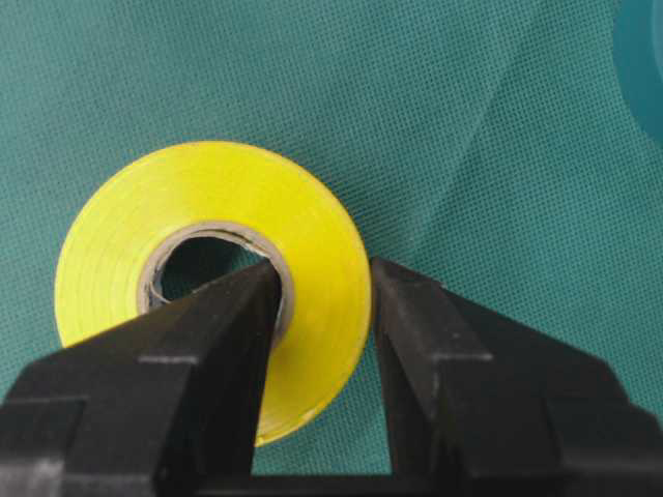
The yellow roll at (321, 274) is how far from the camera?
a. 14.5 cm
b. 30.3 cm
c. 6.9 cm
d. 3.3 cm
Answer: a. 14.5 cm
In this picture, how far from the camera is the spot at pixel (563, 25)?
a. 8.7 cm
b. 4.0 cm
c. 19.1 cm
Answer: c. 19.1 cm
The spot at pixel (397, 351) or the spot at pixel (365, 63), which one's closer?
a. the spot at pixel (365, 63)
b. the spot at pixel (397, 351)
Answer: b. the spot at pixel (397, 351)
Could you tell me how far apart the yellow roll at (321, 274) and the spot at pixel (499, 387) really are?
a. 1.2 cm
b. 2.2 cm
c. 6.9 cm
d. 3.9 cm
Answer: c. 6.9 cm
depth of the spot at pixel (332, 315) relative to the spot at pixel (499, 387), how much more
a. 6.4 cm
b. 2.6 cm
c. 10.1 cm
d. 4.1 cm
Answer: a. 6.4 cm
